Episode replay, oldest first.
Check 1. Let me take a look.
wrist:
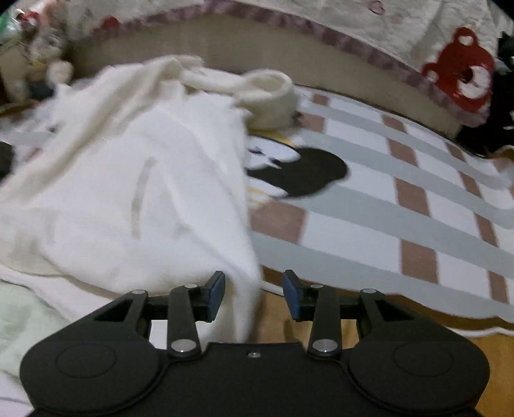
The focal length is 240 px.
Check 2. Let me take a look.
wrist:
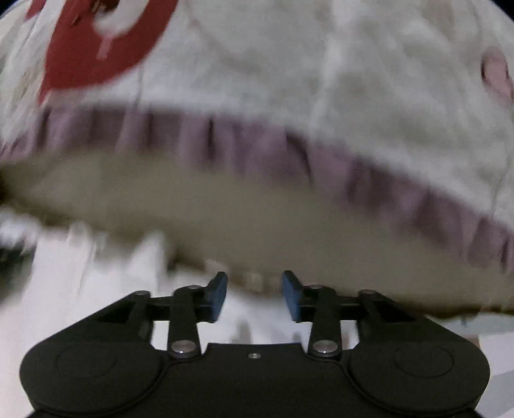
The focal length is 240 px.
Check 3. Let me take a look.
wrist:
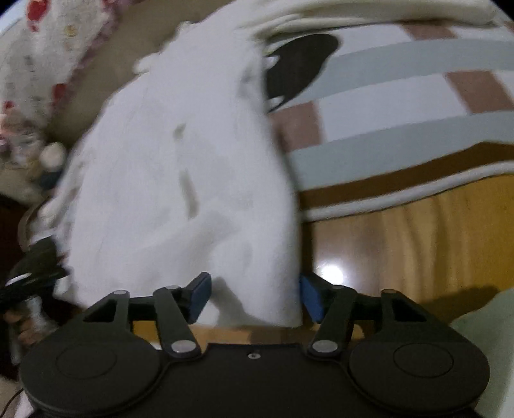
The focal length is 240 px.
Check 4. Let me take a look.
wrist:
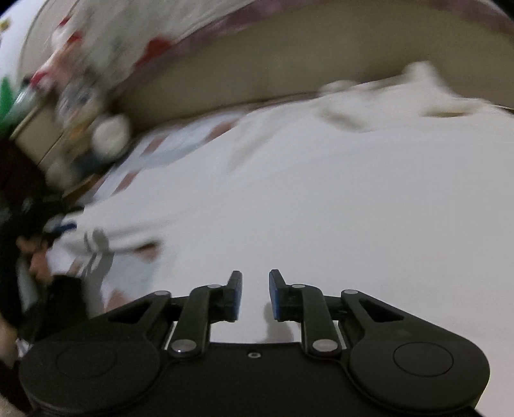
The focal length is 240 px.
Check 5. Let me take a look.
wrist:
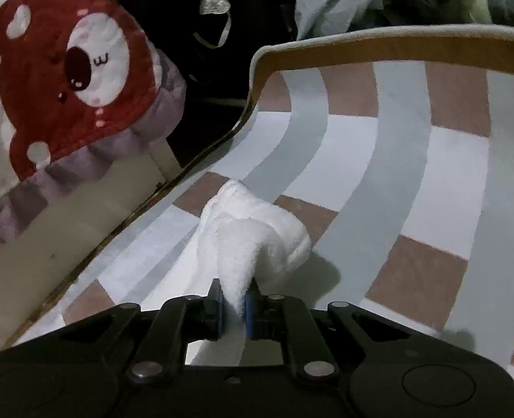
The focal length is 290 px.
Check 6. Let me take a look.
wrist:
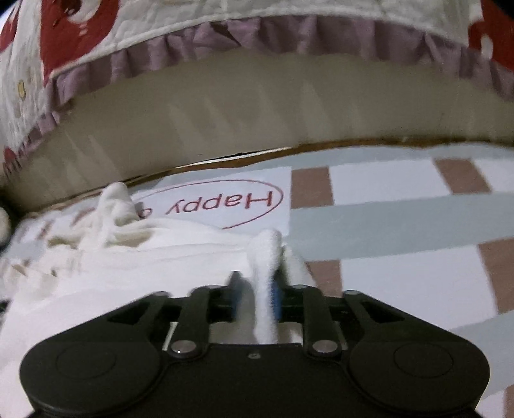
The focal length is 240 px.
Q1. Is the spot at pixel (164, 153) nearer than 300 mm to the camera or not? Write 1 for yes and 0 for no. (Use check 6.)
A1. 0

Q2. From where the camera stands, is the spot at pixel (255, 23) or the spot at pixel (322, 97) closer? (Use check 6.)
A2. The nearer one is the spot at pixel (255, 23).

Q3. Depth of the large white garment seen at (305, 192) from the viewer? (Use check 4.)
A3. Roughly 247 mm from the viewpoint.

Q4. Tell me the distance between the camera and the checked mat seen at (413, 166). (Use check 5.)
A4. About 272 mm from the camera.

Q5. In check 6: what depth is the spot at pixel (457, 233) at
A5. The camera is 161 mm from the spot at pixel (457, 233).

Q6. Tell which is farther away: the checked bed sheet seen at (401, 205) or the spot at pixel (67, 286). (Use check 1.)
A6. The more distant is the checked bed sheet seen at (401, 205).

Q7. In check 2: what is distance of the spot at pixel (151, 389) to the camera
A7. Roughly 40 mm.

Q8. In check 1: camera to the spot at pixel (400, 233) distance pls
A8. I'd estimate 297 mm.

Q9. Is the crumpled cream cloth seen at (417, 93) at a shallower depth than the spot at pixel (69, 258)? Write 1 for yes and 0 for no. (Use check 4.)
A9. 1

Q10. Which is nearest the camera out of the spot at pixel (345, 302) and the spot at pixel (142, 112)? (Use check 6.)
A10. The spot at pixel (345, 302) is nearer.

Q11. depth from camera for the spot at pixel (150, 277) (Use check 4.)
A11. Around 303 mm.

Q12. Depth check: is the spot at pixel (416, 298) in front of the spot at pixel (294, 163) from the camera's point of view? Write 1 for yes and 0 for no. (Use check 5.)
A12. 1

